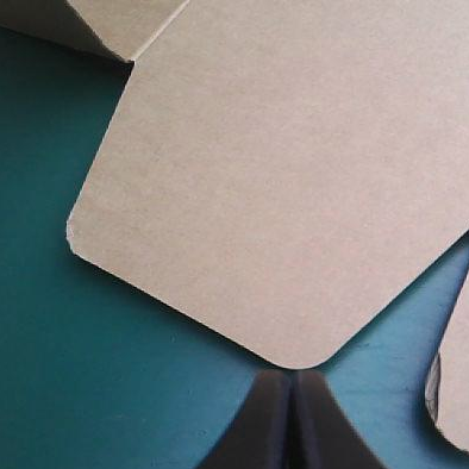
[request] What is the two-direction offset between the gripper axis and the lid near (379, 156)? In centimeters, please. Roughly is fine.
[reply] Right: 4 centimeters and up: 2 centimeters.
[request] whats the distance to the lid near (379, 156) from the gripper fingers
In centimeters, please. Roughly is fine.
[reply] 17 centimeters.
